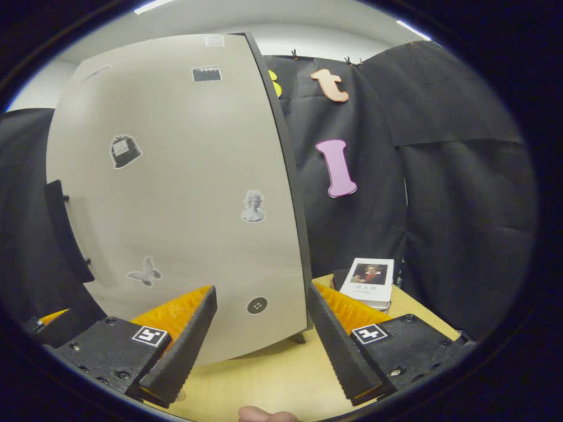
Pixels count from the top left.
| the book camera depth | 501 millimeters |
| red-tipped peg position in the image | no red-tipped peg in this image |
